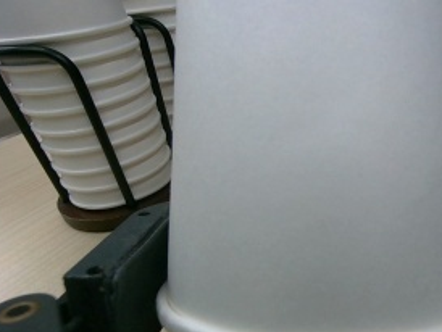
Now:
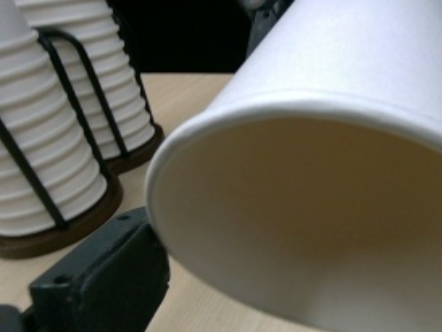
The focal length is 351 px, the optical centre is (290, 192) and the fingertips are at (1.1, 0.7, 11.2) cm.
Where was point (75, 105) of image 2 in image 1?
[156, 90]
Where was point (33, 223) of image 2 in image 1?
[106, 199]
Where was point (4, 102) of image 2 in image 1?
[95, 81]
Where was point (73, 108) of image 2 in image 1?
[154, 93]
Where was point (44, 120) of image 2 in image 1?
[127, 101]
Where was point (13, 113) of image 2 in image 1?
[102, 92]
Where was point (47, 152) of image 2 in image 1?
[127, 132]
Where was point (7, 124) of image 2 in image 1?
[96, 102]
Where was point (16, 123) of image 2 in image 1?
[104, 102]
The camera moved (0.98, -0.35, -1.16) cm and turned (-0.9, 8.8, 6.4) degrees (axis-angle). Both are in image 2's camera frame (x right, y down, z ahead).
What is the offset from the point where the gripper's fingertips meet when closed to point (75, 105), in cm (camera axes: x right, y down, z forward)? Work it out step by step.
In image 1: (156, 90)
Lens distortion: small
Without the rotation = (156, 90) rotated by (0.9, -8.8, -6.4) degrees = (77, 96)
Disparity in y = 96 - 105 = -9 px, too small to triangulate
Depth: about 26.6 cm
Right of the camera: about -16.5 cm
Down from the camera: about -6.7 cm
From the fingertips = (right, down, depth) - fingertips = (-16.5, -6.7, 26.6) - (1.1, 0.7, 11.2) = (-17.6, -7.4, 15.4) cm
Would closing now pinch that exact spot? no
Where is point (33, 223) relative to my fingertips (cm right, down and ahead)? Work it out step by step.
In image 1: (106, 199)
Lens distortion: small
Without the rotation = (106, 199) rotated by (0.9, -8.8, -6.4) degrees = (33, 220)
Disparity in y = 220 - 223 = -3 px, too small to triangulate
Depth: about 24.4 cm
Right of the camera: about -18.1 cm
Down from the camera: about 2.2 cm
From the fingertips = (right, down, depth) - fingertips = (-18.1, 2.2, 24.4) - (1.1, 0.7, 11.2) = (-19.2, 1.5, 13.2) cm
Would closing now pinch that exact spot? no
